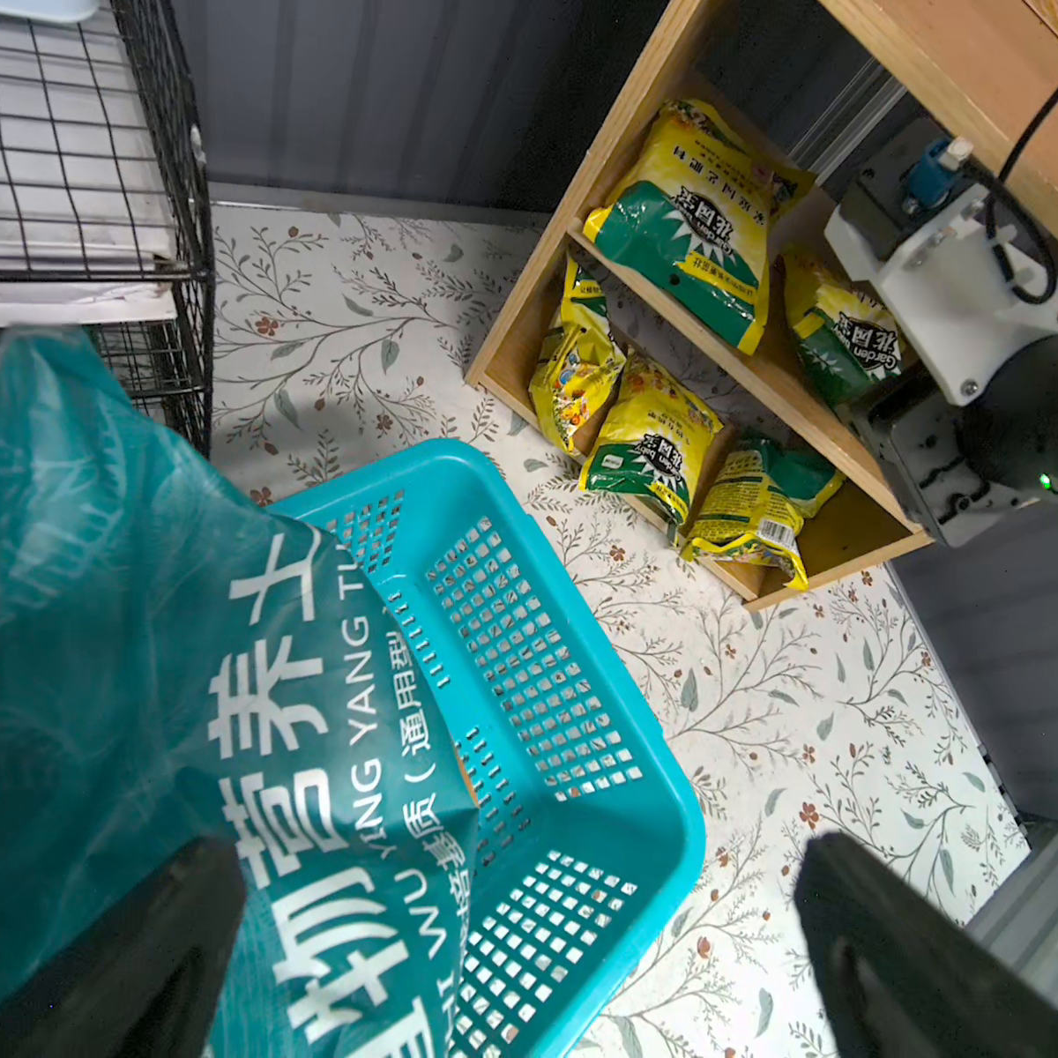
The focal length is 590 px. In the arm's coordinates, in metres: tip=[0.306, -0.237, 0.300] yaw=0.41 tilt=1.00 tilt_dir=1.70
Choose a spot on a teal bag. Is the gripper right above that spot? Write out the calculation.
Teal bag: at (134, 677)
Going straight down, the gripper lands at: (395, 860)
Error right in the picture ≈ -0.068 m
Error up in the picture ≈ 0.034 m
Picture right, in the arm's axes = (cos(yaw), sin(yaw)) = (cos(0.41), sin(0.41)) = (0.917, 0.399)
Picture up, in the arm's axes = (-sin(yaw), cos(yaw)) = (-0.399, 0.917)
Move = error right * picture right + error up * picture up = -0.068 * (0.917, 0.399) + 0.034 * (-0.399, 0.917) = (-0.076, 0.004) m
Goal = tip + move = (0.306, -0.237) + (-0.076, 0.004) = (0.230, -0.233) m
Length of the move = sqrt((-0.076)^2 + 0.004^2) = 0.076 m
Lined up (within 0.02 m)? 0.076 >= 0.02, so no
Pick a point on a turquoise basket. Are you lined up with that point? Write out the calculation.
Turquoise basket: at (592, 850)
Going straight down, the gripper lands at: (395, 860)
Error right in the picture ≈ 0.153 m
Error up in the picture ≈ 0.002 m
Picture right, in the arm's axes = (cos(yaw), sin(yaw)) = (cos(0.41), sin(0.41)) = (0.917, 0.399)
Picture up, in the arm's axes = (-sin(yaw), cos(yaw)) = (-0.399, 0.917)
Move = error right * picture right + error up * picture up = 0.153 * (0.917, 0.399) + 0.002 * (-0.399, 0.917) = (0.140, 0.063) m
Goal = tip + move = (0.306, -0.237) + (0.140, 0.063) = (0.446, -0.174) m
Length of the move = sqrt(0.140^2 + 0.063^2) = 0.154 m
Lined up (within 0.02 m)? 0.154 >= 0.02, so no
